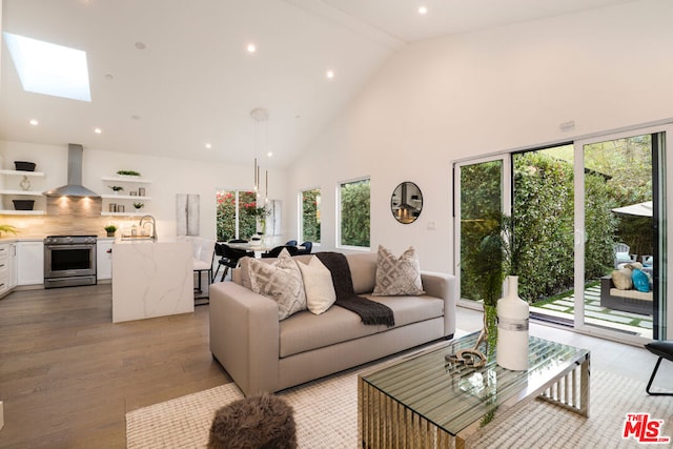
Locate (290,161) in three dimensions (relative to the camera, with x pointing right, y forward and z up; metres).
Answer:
(-1.21, 8.28, 1.66)

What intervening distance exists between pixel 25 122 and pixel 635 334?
9.03 m

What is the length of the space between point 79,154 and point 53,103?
4.36 feet

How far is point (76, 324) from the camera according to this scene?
11.9 feet

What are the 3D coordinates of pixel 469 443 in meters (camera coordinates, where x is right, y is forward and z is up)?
(0.49, 1.15, -0.80)

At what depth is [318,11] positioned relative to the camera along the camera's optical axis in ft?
13.6

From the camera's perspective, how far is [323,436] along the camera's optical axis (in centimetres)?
174

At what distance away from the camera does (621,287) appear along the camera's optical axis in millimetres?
3141

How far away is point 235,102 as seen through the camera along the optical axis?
571 centimetres

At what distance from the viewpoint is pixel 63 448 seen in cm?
166

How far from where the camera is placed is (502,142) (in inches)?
156

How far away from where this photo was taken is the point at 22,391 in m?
2.20

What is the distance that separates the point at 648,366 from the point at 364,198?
14.5ft

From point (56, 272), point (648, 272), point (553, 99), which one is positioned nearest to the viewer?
point (648, 272)

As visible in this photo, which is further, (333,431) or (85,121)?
(85,121)

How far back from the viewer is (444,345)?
2.02 metres

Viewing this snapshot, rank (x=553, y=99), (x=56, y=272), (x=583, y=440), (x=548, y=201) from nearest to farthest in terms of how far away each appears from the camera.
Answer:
1. (x=583, y=440)
2. (x=553, y=99)
3. (x=548, y=201)
4. (x=56, y=272)

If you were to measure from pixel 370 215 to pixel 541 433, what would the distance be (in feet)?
14.4

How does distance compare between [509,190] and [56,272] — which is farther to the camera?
[56,272]

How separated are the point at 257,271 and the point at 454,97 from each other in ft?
12.4

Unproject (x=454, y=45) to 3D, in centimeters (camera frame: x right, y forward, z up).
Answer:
(167, 444, 253)

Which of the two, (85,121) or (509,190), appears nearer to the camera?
(509,190)

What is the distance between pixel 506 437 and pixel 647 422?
0.91 metres
